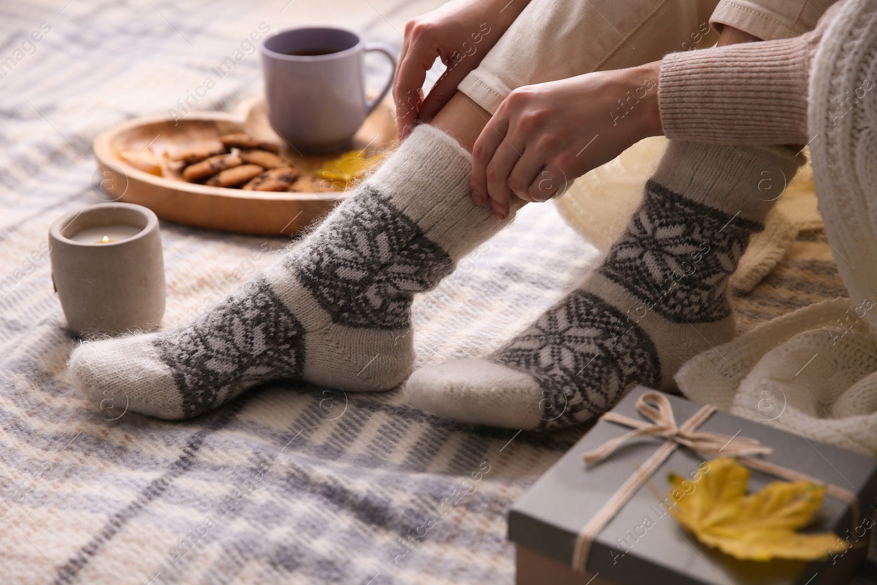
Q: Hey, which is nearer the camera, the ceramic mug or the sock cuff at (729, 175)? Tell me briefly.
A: It looks like the sock cuff is nearer.
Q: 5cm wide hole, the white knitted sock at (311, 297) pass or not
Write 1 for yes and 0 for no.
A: 0
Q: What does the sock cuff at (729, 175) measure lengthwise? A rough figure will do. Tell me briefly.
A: Around 9cm, longest side.
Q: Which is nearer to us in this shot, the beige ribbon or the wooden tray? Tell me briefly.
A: It looks like the beige ribbon is nearer.
